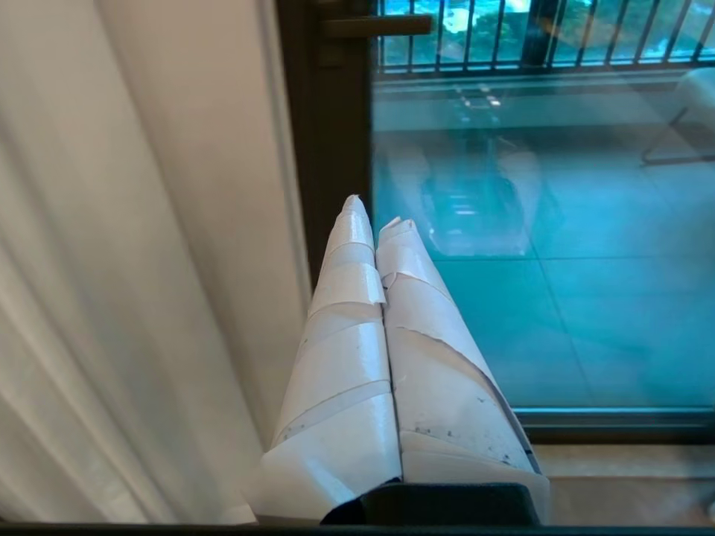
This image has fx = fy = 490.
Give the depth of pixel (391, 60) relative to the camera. 0.616 meters
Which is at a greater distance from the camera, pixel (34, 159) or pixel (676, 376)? pixel (676, 376)
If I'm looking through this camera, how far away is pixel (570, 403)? 1.267 meters
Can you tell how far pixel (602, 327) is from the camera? 1.029 meters
